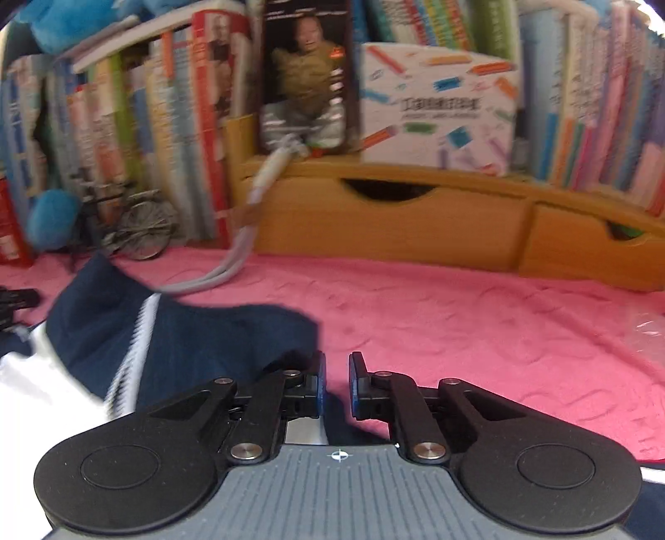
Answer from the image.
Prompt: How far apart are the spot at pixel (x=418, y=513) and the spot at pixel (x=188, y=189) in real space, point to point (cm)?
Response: Estimated: 31.4 centimeters.

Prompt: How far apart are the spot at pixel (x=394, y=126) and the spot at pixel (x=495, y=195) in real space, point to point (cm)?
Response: Estimated: 9.6 centimeters.

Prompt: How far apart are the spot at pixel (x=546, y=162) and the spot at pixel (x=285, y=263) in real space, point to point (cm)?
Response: Estimated: 25.2 centimeters.

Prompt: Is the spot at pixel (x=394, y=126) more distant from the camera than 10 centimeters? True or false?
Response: true

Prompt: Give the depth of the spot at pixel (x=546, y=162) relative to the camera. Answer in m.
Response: I'd say 0.215 meters.

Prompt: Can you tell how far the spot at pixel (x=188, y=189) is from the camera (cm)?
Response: Its depth is about 27.3 centimeters.

